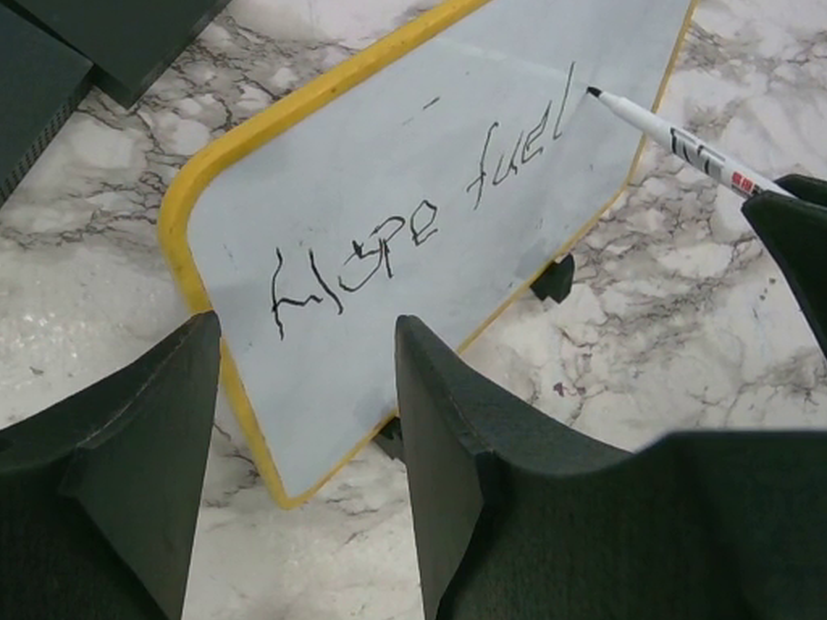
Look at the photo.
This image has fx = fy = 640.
Operator: Is it true that advancing the gripper 10 cm would make its fingertips overshoot the whiteboard @ (414, 184)? True or false?
Robot: True.
Operator: Sideways direction to move the gripper toward the whiteboard @ (414, 184)?
Robot: right
Operator: what's the camera-frame offset from the marker @ (705, 157) to the whiteboard @ (414, 184) (left/right, up/down, forward/back)? In centimeters, please.
Robot: left by 12.0, down by 1.5 and back by 3.7
